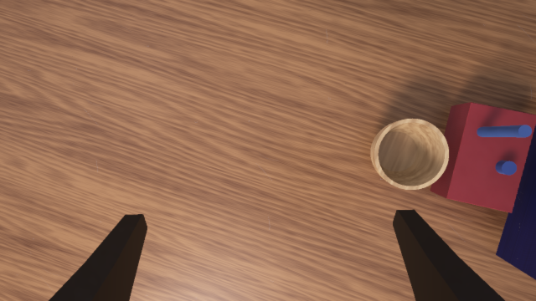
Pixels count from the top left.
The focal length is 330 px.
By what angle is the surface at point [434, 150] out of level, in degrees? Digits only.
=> 84
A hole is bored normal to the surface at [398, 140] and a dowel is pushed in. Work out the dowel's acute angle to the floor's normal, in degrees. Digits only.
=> 0
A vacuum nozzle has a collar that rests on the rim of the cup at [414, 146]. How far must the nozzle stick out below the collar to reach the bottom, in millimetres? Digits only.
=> 39
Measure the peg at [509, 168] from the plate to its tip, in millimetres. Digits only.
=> 8
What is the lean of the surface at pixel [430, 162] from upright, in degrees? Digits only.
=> 8
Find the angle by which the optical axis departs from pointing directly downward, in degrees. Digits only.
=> 7
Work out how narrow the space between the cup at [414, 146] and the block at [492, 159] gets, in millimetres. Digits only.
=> 9
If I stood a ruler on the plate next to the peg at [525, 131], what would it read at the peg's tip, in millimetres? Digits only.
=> 47
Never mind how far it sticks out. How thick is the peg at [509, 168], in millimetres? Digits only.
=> 10
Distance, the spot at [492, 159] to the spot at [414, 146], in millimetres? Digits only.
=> 55
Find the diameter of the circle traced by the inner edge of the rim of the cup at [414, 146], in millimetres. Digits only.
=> 46
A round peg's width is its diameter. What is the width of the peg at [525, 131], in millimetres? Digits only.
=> 7
